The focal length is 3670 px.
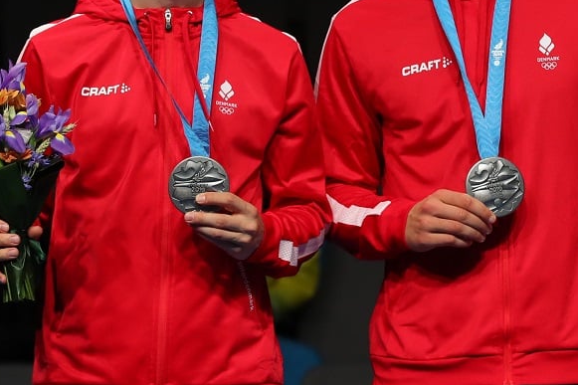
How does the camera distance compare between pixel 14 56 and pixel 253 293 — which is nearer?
pixel 253 293

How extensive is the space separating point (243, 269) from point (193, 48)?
459 millimetres

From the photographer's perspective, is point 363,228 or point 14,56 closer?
point 363,228

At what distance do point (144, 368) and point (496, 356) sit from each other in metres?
0.64

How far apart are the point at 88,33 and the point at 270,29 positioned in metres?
0.38

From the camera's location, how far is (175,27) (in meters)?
6.97

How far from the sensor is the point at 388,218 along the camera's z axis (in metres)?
6.82

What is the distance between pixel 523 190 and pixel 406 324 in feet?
1.18

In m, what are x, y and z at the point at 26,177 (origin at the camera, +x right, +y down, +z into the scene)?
(-0.47, -0.03, 6.52)

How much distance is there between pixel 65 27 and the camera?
7038 mm

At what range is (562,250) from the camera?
6.77m

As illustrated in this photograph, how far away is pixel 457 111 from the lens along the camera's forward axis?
6898 millimetres

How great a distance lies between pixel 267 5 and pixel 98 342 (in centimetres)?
695

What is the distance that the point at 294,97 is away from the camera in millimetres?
7006

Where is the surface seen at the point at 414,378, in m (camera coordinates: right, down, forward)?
(0.23, 0.34, 6.77)

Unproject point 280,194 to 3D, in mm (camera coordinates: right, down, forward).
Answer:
(-17, 4, 6994)

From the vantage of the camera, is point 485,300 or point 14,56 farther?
point 14,56

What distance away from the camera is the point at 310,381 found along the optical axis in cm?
1041

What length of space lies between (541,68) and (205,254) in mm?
740

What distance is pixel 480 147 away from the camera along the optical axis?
22.2 ft

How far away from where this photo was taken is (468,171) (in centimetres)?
681
